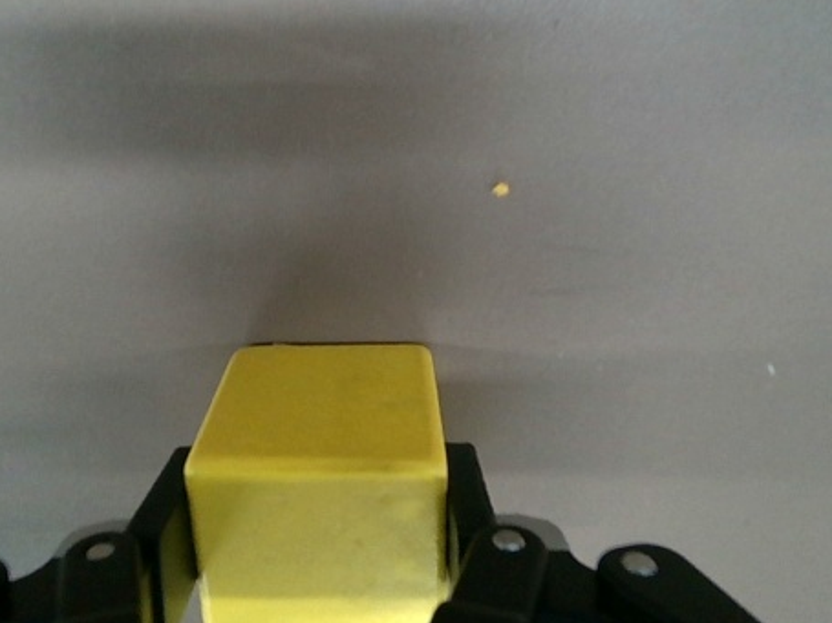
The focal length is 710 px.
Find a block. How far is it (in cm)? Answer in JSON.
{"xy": [315, 485], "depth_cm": 13.0}
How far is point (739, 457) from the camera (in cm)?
17.8
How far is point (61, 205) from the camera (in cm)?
16.5
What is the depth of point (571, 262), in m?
0.164
